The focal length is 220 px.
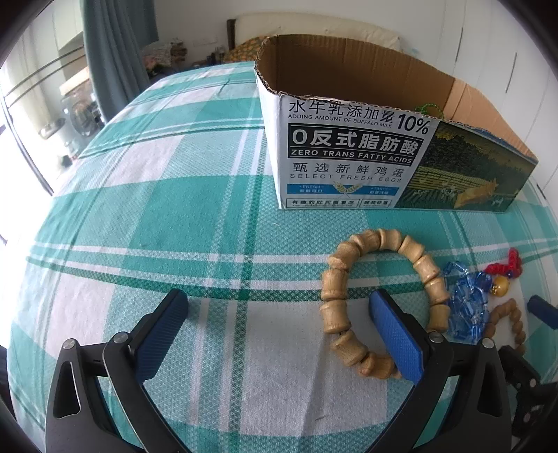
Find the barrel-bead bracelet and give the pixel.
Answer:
(335, 317)

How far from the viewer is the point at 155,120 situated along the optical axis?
24.5cm

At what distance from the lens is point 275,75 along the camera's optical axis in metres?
0.21

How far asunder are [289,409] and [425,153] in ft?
0.52

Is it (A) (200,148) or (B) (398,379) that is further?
(A) (200,148)

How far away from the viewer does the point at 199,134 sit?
0.683 ft

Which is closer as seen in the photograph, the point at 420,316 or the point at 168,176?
the point at 420,316

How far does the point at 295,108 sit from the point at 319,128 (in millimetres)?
15

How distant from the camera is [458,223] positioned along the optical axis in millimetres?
138

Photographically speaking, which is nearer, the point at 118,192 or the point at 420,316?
the point at 420,316

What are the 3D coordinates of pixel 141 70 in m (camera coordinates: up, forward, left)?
(1.218, 1.043, 1.032)

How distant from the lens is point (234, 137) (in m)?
0.20

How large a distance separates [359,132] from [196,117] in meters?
0.22

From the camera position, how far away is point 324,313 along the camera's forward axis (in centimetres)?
9.8

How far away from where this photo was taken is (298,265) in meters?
0.12

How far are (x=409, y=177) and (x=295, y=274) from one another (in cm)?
9.6

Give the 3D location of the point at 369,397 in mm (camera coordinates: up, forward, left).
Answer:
(-85, 78, -47)

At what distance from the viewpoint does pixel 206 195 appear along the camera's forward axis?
0.15 meters
